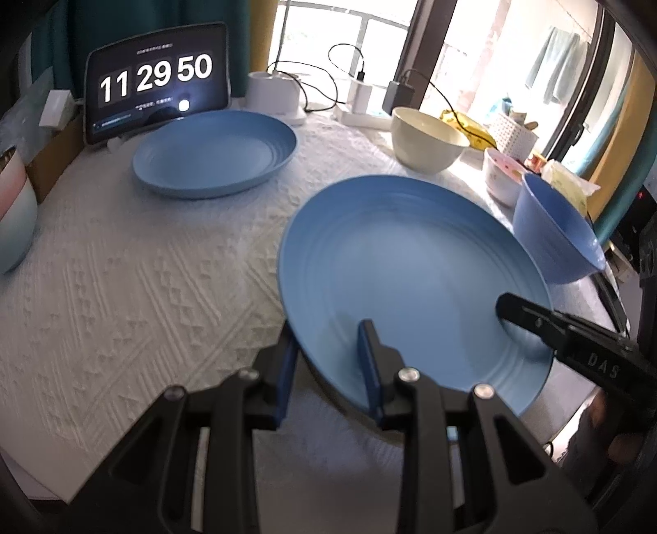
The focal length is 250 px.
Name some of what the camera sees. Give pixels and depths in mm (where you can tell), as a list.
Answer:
- pink patterned bowl (503, 175): 283 mm
- cardboard box (57, 151)
- cream bowl (427, 139): 268 mm
- large blue ridged plate (403, 263): 167 mm
- tablet clock (158, 78)

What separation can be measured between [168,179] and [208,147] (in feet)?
0.246

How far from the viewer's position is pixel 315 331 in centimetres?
11.7

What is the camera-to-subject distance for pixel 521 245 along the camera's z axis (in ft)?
0.536

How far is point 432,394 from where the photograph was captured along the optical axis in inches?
2.65

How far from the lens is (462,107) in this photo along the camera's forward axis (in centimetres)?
168.9

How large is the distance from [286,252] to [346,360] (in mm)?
63

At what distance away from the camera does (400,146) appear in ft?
1.007

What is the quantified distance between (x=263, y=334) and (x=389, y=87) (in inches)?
17.95

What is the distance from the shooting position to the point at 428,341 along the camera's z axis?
13.3 centimetres

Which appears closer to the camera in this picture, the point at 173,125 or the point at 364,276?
the point at 364,276

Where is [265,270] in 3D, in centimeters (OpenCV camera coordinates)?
(-4.4, 0.4, 18.0)

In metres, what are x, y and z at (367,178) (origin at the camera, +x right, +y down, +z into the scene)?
(0.032, -0.068, 0.188)

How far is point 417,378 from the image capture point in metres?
0.075

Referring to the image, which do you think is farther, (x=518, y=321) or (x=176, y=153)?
(x=176, y=153)

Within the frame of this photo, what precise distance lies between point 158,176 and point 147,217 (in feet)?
0.191

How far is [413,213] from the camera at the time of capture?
0.194 metres

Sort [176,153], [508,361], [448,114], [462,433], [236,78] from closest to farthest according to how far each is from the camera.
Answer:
1. [462,433]
2. [508,361]
3. [176,153]
4. [236,78]
5. [448,114]
